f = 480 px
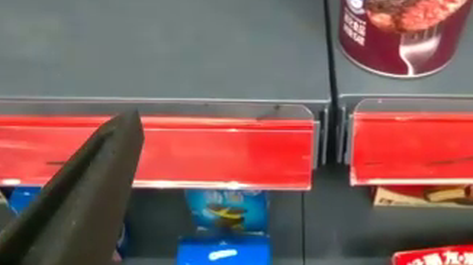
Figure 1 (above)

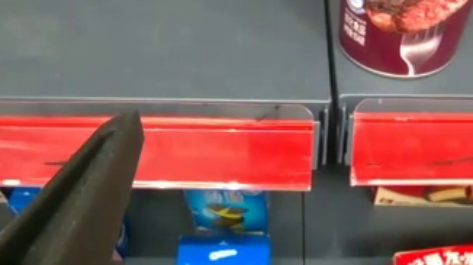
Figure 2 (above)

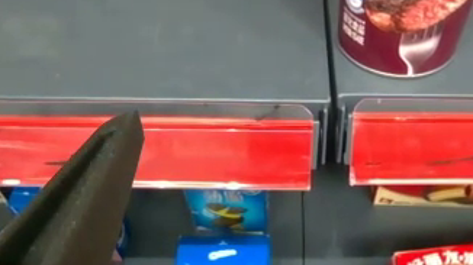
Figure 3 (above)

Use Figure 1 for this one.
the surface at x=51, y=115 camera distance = 252mm
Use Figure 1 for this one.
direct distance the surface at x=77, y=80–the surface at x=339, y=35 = 138mm
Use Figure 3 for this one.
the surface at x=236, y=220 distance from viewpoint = 585mm
